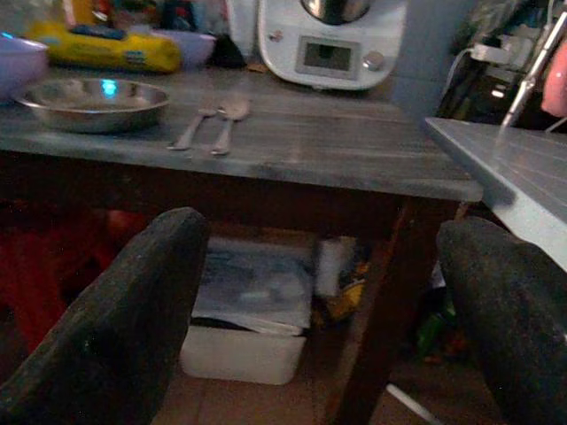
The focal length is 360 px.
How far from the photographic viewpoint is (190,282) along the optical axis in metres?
0.09

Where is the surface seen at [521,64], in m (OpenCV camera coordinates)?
(0.465, -0.277, 0.696)

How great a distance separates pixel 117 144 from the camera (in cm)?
36.9

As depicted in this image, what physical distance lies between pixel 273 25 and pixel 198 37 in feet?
0.62

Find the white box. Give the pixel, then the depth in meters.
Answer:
(249,319), 0.792 meters

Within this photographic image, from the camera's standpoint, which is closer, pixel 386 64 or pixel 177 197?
pixel 177 197

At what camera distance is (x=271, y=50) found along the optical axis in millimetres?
697

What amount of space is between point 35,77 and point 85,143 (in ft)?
0.50

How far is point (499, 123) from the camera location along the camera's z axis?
692 mm

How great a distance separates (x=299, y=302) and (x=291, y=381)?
25.9cm

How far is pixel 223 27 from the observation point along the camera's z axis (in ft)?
2.87

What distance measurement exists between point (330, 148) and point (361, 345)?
296mm

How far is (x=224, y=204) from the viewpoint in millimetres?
409

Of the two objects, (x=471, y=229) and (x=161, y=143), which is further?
(x=161, y=143)

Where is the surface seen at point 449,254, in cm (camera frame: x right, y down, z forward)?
(4.3, 1.2, 9.2)

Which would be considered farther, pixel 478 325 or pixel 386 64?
pixel 386 64

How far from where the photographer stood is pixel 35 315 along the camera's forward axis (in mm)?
670

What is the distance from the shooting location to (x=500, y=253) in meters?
0.08
